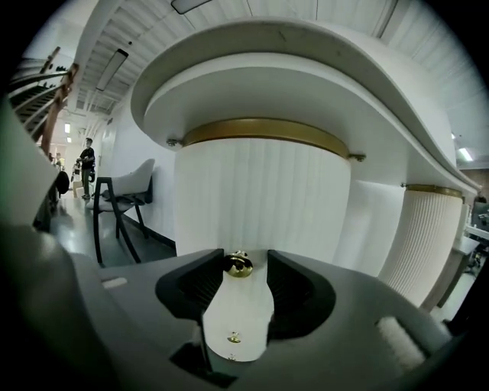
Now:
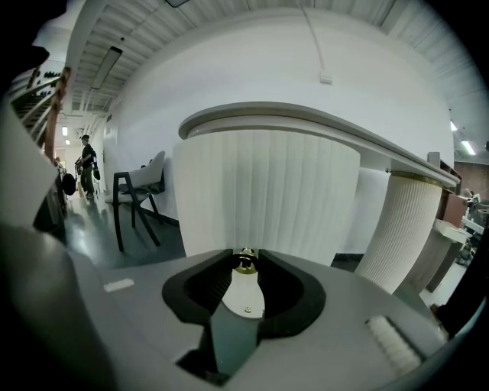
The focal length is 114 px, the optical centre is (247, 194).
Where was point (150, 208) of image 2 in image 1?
[136, 219]
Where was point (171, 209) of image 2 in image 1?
[157, 222]
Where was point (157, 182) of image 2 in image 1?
[143, 191]
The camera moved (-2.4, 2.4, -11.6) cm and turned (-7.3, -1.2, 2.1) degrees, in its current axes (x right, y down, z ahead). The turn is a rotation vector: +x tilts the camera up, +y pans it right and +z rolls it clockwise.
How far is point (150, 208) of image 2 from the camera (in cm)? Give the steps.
In image 1: (136, 219)
Lens distortion: too large to triangulate
Depth by eye ~ 118.1 cm
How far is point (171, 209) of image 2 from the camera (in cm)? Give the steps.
In image 1: (157, 222)
Lens distortion: too large to triangulate
Depth by eye ~ 106.7 cm
